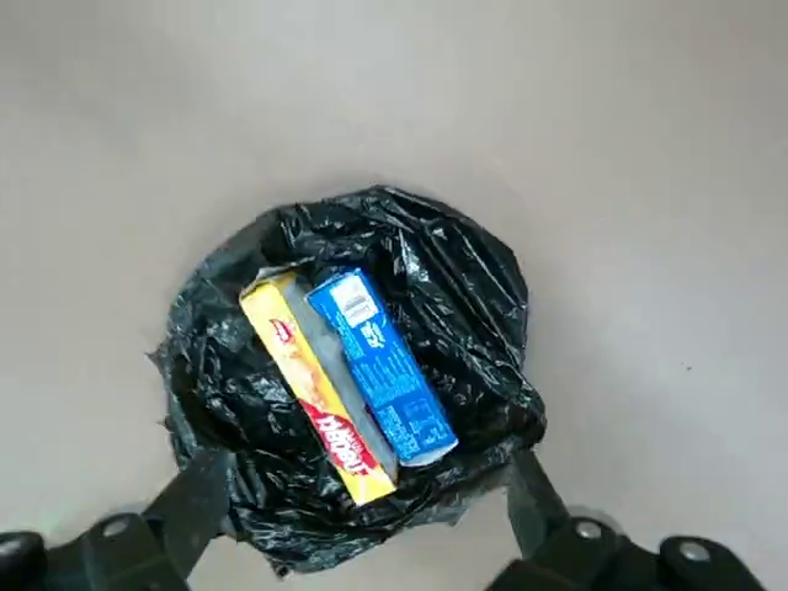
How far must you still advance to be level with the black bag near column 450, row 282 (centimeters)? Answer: 25 centimeters.
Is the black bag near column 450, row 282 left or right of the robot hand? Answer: Right.
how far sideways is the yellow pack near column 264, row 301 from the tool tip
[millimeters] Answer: 95 millimeters left.
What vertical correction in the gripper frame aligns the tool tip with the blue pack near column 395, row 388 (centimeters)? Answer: 5 centimeters down.
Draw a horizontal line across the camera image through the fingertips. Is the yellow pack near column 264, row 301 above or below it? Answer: Above.
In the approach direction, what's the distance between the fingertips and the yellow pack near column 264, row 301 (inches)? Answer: 8 inches.
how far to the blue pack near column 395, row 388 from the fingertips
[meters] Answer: 0.25 meters.
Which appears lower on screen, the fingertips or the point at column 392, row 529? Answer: The point at column 392, row 529.
